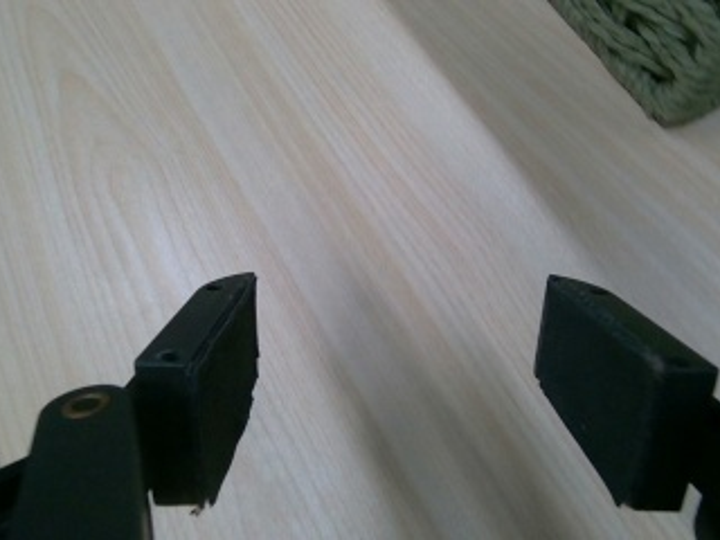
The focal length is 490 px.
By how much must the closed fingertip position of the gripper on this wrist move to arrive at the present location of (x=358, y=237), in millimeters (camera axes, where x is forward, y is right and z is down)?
(37, -7, -16)

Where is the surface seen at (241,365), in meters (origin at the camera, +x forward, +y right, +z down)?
(0.087, -0.021, 0.017)

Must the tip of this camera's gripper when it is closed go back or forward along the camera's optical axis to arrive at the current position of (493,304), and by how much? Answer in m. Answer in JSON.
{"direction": "forward", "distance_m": 0.026}

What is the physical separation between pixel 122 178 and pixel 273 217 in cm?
5.9

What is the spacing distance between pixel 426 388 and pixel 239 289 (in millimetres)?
66

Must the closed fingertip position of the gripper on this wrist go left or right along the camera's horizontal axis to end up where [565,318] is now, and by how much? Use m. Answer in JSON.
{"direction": "right", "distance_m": 0.031}

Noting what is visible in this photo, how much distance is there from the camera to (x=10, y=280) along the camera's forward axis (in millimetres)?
165

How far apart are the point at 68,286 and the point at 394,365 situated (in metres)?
0.11

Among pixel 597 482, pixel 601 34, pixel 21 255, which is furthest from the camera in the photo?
pixel 21 255

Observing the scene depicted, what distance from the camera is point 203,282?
0.15 m

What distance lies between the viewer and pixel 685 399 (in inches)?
2.60

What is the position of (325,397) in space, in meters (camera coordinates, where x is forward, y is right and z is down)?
(0.139, -0.010, 0.036)

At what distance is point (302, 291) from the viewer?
14.8cm

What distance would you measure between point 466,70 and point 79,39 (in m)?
0.15

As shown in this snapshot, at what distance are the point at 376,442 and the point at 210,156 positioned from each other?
107 millimetres

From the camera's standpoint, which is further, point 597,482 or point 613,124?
point 613,124

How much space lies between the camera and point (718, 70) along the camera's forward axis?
12.2 cm

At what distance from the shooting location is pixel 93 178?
0.560ft

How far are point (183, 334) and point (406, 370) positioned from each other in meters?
0.08

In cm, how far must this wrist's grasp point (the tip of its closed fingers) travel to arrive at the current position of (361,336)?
3.2

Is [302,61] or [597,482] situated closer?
[597,482]

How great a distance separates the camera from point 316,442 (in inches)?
5.35

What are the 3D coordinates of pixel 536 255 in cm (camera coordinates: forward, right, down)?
(14.0, 5.0, -0.4)

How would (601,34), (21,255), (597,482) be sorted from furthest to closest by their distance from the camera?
(21,255)
(601,34)
(597,482)

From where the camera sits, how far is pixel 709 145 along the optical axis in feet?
0.46

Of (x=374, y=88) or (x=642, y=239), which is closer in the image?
(x=642, y=239)

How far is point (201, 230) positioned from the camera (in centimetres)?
15.8
